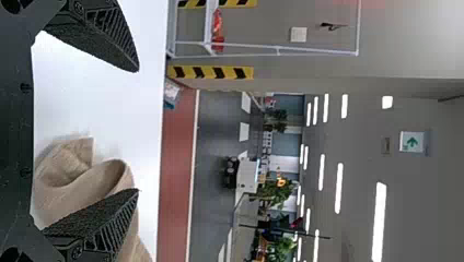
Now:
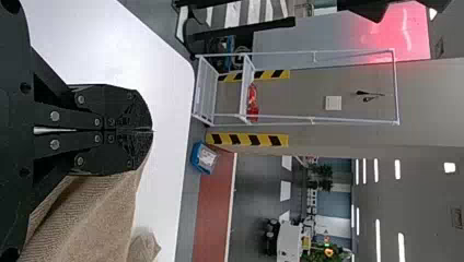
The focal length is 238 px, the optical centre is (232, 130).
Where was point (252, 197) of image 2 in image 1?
[213, 135]
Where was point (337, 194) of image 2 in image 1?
[289, 136]
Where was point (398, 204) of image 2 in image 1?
[341, 139]
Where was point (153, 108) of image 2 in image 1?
out of view
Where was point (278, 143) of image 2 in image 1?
[243, 76]
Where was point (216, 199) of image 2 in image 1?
[180, 135]
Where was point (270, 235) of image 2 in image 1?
[231, 170]
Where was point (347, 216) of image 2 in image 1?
[297, 154]
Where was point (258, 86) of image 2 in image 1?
[223, 13]
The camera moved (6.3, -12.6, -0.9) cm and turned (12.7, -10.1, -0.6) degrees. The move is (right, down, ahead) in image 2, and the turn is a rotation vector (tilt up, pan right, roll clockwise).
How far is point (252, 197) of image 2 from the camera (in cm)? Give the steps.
Same point in image 1: (213, 135)
Lens distortion: small
Corrected for the turn = (213, 135) rotated by (-12.7, 10.1, 0.6) degrees = (255, 189)
Disparity in y = 189 - 197 = -8 px, too small to triangulate
Estimated depth ~ 389.9 cm
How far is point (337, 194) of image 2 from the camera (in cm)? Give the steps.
Same point in image 1: (289, 136)
Lens distortion: small
Corrected for the turn = (289, 136) rotated by (-12.7, 10.1, 0.6) degrees = (338, 193)
Disparity in x = 338 - 337 = 1 px, too small to triangulate
Estimated depth ~ 1335.1 cm
